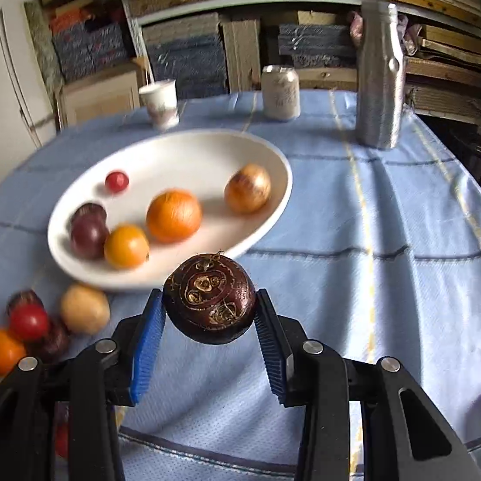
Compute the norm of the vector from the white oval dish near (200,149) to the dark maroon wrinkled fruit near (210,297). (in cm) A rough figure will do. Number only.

27

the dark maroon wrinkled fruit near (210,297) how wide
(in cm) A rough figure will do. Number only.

4

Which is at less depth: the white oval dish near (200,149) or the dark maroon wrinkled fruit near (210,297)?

dark maroon wrinkled fruit

